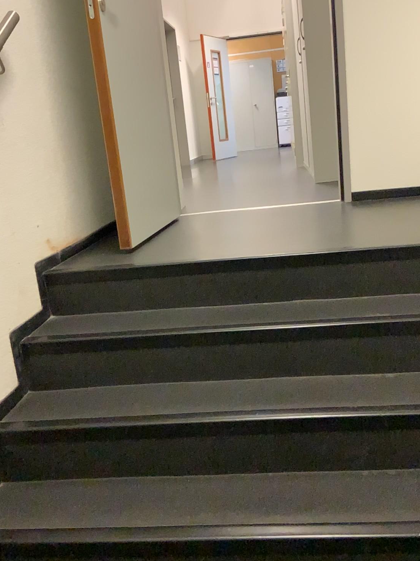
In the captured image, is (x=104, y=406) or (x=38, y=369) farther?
(x=38, y=369)

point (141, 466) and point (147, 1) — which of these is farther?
point (147, 1)

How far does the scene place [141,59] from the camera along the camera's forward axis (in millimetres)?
2778

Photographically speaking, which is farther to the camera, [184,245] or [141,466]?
[184,245]

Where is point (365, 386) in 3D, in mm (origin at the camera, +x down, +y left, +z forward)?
(308, -453, 1773)

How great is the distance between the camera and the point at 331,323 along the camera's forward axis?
6.23ft

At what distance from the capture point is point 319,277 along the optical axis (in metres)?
2.12

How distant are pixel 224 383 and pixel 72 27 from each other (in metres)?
1.71

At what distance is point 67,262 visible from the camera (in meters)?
2.32

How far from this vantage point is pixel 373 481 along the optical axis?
160cm

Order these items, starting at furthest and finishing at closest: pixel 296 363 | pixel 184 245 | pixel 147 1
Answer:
1. pixel 147 1
2. pixel 184 245
3. pixel 296 363

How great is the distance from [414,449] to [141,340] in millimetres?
874

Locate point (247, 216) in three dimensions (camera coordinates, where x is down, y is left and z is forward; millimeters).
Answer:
(-315, -188, 3019)

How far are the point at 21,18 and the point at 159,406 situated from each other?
58.9 inches

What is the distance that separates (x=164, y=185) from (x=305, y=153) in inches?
81.3

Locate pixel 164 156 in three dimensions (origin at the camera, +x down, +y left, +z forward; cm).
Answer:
(-61, 22, 302)

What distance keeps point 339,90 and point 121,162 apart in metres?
1.27

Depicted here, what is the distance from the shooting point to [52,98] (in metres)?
2.42

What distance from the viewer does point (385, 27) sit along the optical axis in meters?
3.00

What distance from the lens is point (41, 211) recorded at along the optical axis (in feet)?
7.41

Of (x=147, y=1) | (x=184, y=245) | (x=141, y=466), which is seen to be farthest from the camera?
(x=147, y=1)

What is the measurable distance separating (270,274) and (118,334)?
566 mm

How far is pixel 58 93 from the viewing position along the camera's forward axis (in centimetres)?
248
